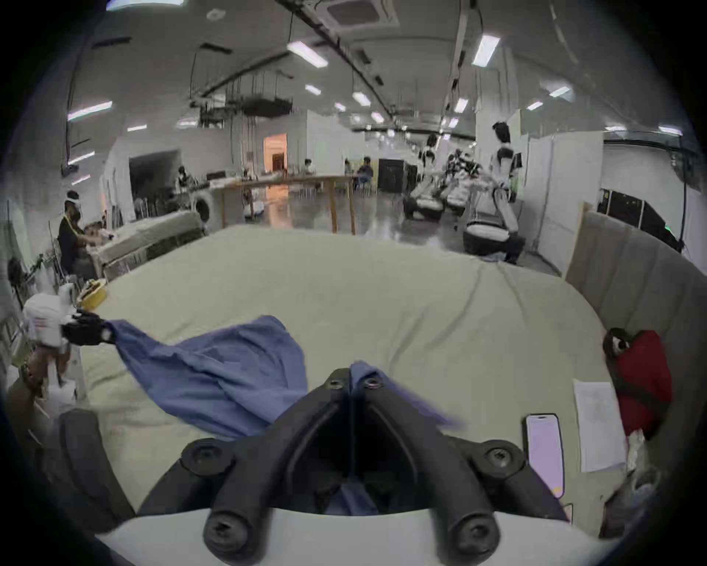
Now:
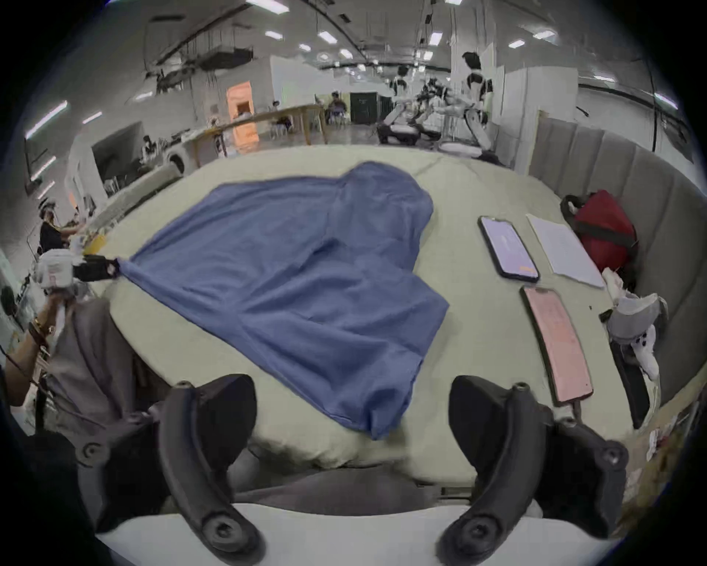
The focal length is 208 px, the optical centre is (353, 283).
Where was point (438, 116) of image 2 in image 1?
[462, 189]
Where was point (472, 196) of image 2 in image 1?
[520, 362]
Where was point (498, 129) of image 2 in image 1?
[522, 204]
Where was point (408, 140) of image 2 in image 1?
[433, 216]
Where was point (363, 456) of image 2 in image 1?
out of view
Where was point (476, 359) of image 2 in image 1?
out of view
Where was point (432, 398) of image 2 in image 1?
out of view
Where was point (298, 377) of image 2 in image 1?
out of view
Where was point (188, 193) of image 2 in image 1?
[193, 277]
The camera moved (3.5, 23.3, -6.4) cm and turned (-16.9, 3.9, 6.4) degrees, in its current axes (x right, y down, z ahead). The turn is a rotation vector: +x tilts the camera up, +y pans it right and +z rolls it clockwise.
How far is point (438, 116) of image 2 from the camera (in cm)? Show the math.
Same point in image 1: (462, 189)
Lens distortion: too large to triangulate
Depth ≈ 328.7 cm
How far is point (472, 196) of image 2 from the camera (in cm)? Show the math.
Same point in image 1: (520, 362)
Lens distortion: too large to triangulate
Depth ≈ 42.9 cm
